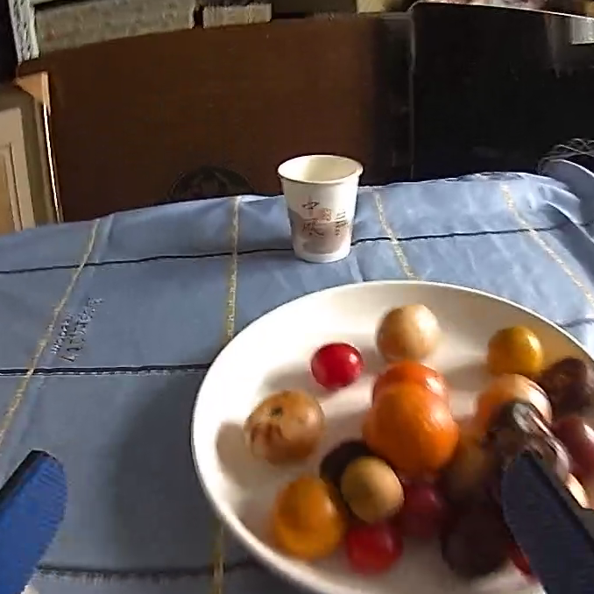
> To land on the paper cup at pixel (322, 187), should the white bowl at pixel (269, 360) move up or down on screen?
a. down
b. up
b
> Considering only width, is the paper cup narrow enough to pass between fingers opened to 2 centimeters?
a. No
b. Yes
a
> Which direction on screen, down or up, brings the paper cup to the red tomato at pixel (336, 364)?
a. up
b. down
b
